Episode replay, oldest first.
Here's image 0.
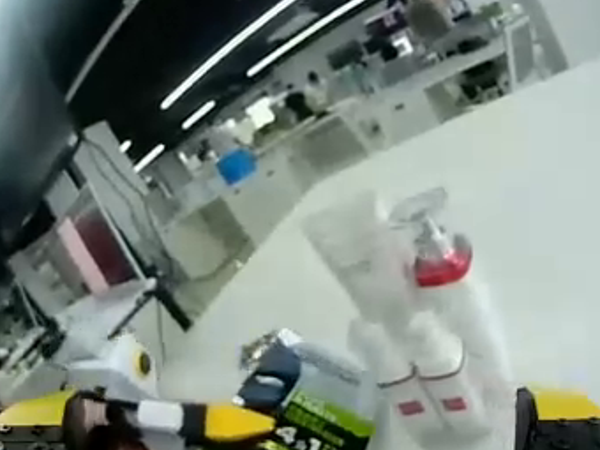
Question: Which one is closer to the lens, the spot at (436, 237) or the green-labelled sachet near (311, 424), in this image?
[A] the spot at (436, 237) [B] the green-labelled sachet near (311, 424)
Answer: [A]

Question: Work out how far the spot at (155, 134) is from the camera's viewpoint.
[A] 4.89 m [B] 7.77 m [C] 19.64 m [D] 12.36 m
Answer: [A]

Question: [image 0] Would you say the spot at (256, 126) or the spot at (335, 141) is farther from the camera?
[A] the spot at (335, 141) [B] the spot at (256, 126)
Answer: [B]

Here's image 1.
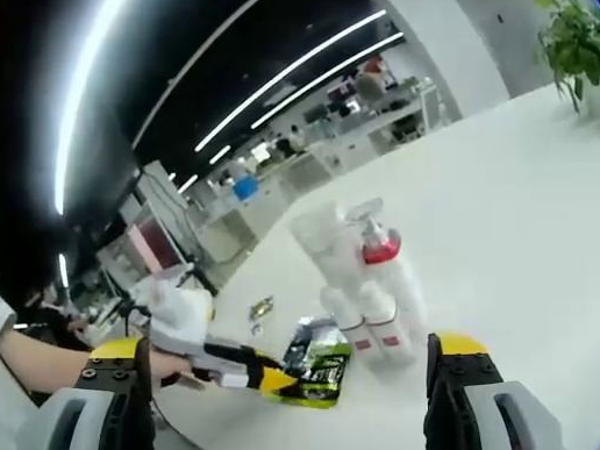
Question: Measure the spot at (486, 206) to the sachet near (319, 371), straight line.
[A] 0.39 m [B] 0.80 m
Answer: [A]

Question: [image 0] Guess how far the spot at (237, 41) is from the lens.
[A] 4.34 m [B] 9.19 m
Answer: [A]

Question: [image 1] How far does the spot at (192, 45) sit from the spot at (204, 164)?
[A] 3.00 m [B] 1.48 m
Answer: [A]

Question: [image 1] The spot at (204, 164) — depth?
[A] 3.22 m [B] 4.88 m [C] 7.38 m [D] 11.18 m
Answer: [B]

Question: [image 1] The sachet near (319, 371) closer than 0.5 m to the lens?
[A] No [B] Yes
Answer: [B]

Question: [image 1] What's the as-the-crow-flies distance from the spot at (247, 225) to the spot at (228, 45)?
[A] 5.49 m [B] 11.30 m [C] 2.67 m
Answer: [C]

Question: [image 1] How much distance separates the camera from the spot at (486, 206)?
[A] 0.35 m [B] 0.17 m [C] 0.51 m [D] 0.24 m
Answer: [A]

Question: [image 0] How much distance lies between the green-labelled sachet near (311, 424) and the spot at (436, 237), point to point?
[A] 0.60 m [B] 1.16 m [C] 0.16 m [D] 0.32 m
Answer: [C]

